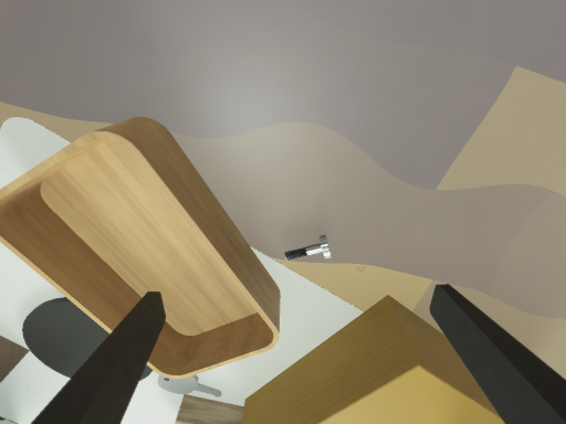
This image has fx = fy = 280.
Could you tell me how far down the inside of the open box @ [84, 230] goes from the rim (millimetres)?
26
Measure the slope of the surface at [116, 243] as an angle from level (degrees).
0
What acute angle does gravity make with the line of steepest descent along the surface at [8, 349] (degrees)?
0
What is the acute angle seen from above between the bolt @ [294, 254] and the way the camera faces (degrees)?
71
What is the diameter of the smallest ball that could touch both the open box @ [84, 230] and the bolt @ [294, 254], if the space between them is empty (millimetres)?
16
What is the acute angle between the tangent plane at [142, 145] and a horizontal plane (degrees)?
89
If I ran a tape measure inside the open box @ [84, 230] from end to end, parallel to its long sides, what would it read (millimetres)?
122
